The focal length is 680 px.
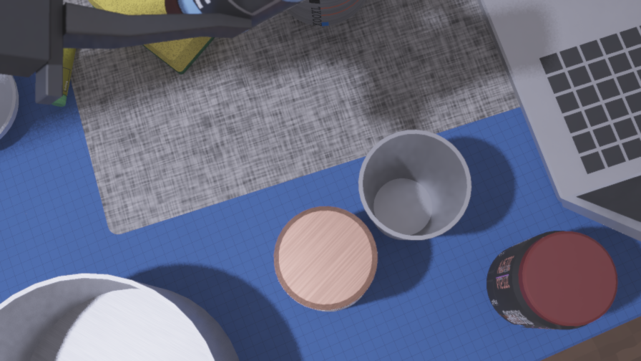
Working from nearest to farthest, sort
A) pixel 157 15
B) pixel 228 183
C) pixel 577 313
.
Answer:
pixel 157 15 → pixel 577 313 → pixel 228 183

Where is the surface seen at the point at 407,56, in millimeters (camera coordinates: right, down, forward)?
(80, -113, 624)

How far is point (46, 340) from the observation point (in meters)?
0.582

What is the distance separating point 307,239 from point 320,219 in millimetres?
17

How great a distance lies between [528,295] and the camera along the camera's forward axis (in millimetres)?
466

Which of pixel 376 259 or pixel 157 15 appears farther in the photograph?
pixel 376 259

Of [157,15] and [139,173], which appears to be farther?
[139,173]

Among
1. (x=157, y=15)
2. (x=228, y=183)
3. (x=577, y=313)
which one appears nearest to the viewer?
(x=157, y=15)

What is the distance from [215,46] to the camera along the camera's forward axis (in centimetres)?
63.3

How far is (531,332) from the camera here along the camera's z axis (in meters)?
0.573

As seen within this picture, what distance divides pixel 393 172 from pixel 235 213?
14.3 centimetres

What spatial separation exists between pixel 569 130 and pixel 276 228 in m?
0.269

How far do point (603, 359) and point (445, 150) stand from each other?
108.5 cm

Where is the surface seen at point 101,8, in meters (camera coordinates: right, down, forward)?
(-0.197, -0.155, 0.613)

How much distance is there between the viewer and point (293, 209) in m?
0.600

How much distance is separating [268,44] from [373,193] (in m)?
0.174

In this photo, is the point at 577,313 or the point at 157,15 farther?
the point at 577,313

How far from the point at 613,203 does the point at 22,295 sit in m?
0.443

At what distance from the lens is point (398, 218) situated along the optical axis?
1.941ft

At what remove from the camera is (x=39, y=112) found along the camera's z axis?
627 millimetres

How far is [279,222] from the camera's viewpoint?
59.9 cm

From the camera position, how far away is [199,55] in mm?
632

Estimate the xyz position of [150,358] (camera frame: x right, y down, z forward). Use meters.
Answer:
(-0.143, 0.150, 0.576)
